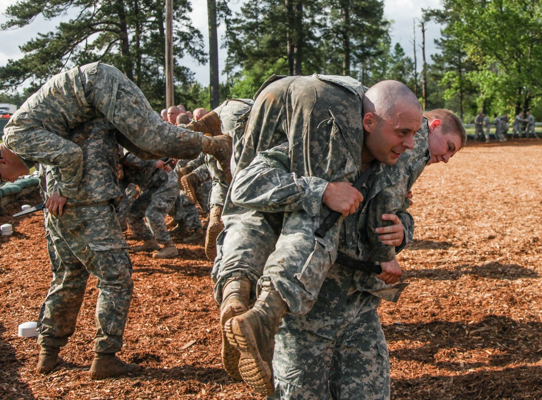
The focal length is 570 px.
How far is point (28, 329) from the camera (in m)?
5.16
